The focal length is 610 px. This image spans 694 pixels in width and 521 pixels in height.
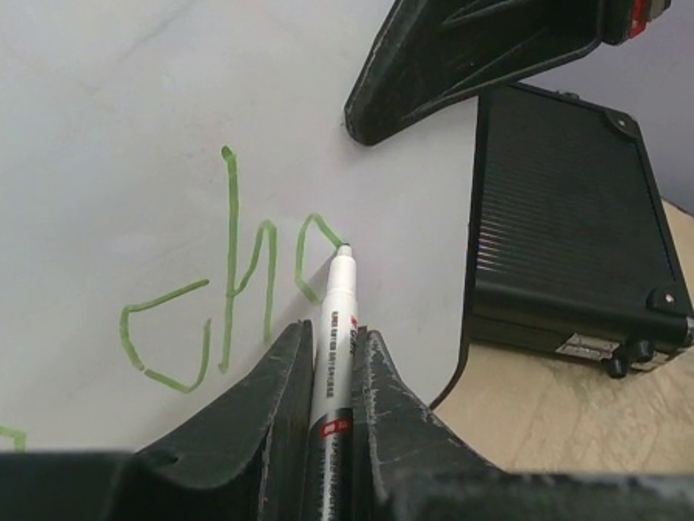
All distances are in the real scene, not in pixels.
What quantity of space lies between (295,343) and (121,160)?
56 millimetres

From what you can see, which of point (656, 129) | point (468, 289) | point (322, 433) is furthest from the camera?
point (656, 129)

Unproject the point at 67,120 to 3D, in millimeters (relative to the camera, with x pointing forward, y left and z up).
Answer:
(121, 56, 28)

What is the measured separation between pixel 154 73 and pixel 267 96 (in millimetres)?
29

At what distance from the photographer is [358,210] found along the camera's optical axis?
0.613ft

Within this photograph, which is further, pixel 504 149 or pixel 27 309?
pixel 504 149

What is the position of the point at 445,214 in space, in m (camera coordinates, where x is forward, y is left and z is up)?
(0.217, -0.036, 0.017)

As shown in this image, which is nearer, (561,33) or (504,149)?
(561,33)

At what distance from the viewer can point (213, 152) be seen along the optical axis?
0.476 ft

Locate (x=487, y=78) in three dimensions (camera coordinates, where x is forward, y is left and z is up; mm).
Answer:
(174, -41, 53)

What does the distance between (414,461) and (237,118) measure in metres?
0.099

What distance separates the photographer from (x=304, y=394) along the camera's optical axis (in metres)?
0.096

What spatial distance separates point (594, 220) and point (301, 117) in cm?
29.1

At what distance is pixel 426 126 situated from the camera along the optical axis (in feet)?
0.607

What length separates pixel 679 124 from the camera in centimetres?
51.6

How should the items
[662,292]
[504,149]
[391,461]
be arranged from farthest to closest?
[504,149]
[662,292]
[391,461]

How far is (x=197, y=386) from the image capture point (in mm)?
185

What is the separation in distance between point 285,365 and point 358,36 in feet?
0.293

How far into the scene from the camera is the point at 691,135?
20.36 inches

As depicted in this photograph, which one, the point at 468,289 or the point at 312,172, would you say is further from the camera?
the point at 468,289

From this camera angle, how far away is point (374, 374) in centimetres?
10.5

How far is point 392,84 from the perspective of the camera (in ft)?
0.521

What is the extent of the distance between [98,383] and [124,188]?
0.186 ft
